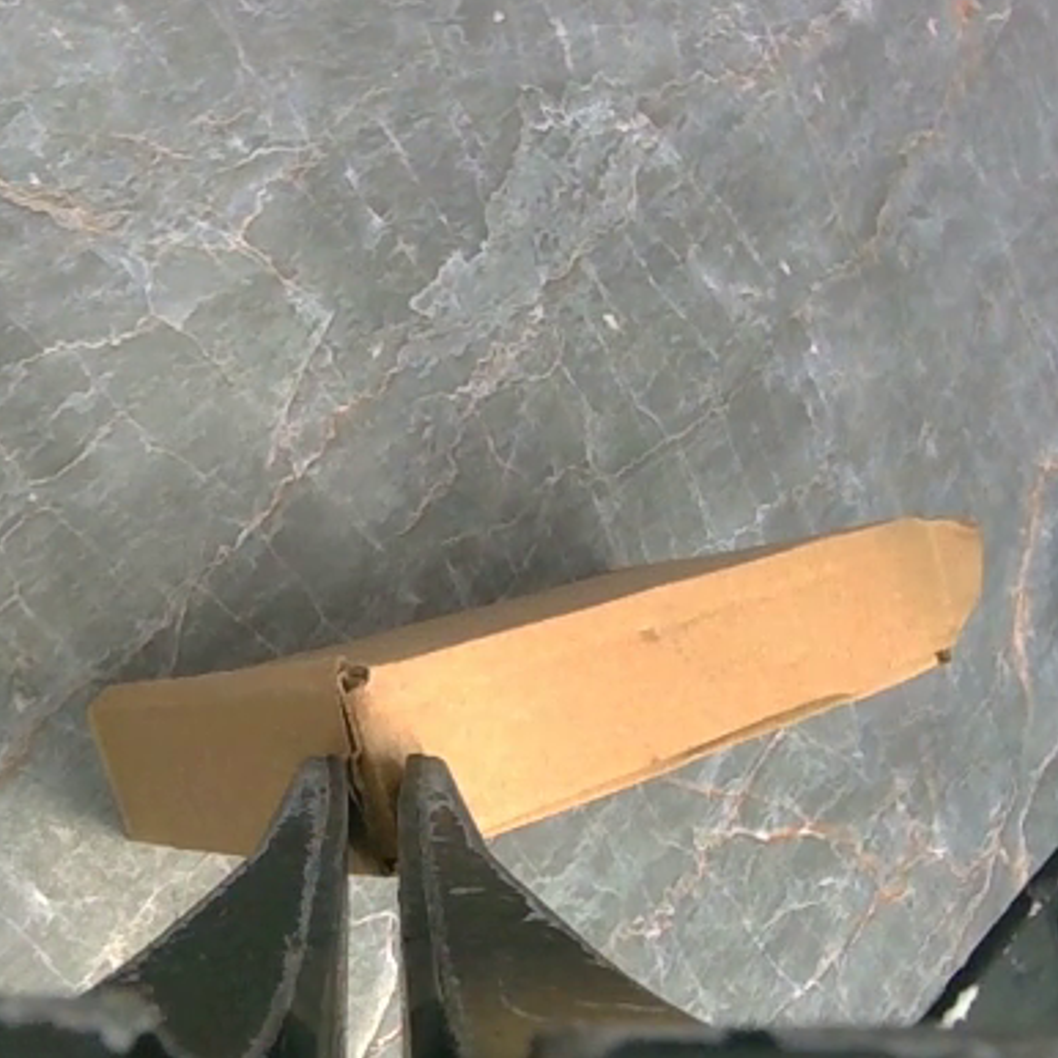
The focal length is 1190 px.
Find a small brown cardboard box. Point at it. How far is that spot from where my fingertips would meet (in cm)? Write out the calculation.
Where the fingertips would meet: pixel (373, 787), depth ~ 14.9 cm
Small brown cardboard box: pixel (568, 689), depth ~ 16.4 cm
Ahead = object depth - fingertip depth = 16.4 - 14.9 = 1.5 cm
Right of the fingertips ~ 2.7 cm
Down from the fingertips ~ -1.2 cm
Distance = sqrt(ahead**2 + right**2 + down**2) = sqrt(1.5**2 + 2.7**2 + (-1.2)**2) = 3.3 cm
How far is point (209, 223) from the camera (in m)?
0.23
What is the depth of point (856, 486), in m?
0.34
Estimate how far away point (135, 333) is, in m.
0.22
